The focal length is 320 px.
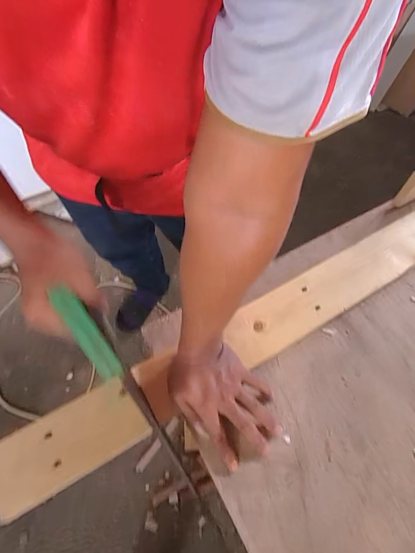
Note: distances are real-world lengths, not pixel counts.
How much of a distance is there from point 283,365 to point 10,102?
1.538ft

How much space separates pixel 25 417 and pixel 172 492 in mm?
576

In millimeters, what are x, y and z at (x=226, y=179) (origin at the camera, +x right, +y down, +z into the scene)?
(15, -73, 233)

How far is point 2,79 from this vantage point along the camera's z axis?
10.41 inches

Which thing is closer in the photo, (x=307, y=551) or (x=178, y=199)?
(x=307, y=551)

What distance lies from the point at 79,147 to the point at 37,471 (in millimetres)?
404

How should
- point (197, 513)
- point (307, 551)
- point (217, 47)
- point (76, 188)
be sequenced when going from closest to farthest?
point (217, 47) → point (307, 551) → point (76, 188) → point (197, 513)

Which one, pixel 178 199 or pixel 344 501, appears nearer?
pixel 344 501

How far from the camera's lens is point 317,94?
7.14 inches

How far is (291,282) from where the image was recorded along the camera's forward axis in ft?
1.794

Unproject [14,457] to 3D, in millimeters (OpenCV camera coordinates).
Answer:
(-248, 233, 428)

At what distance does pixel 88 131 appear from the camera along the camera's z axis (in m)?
0.323

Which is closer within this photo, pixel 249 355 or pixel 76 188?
pixel 249 355

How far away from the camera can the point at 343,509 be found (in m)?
0.398

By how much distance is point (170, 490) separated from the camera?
1.069 metres

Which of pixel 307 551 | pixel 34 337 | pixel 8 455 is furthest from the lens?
pixel 34 337

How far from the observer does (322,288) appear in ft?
1.759

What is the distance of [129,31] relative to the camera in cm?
20.5

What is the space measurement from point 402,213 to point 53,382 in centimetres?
126.9

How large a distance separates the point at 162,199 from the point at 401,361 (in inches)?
18.54

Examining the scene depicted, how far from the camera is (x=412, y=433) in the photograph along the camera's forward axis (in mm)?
439

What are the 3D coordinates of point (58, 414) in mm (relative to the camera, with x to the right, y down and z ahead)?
(-204, 190, 453)

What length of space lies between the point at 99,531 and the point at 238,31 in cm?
125.9
